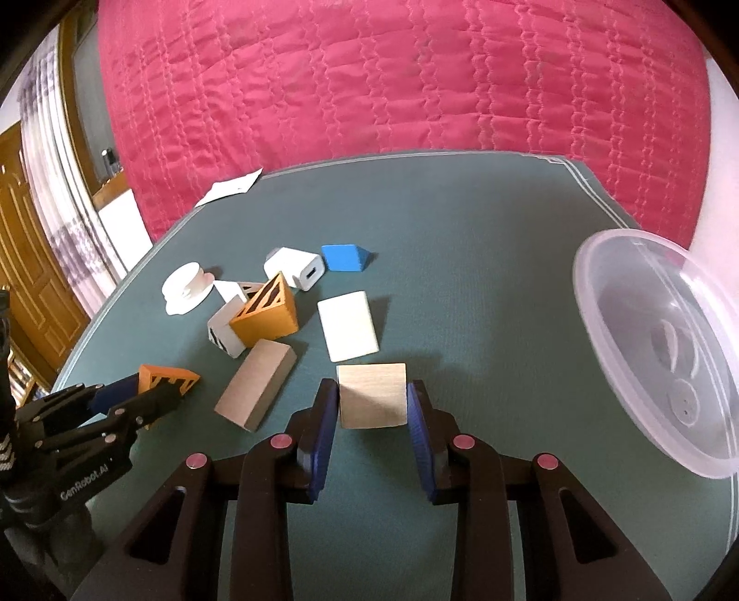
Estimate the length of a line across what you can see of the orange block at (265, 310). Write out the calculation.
True size ≈ 3.6 cm
Edges: (253, 296), (285, 335)
Size in the image = √((285 − 253)² + (335 − 296)²) = 50 px
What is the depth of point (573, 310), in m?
0.169
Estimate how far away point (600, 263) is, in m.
0.162
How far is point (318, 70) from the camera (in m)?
0.390
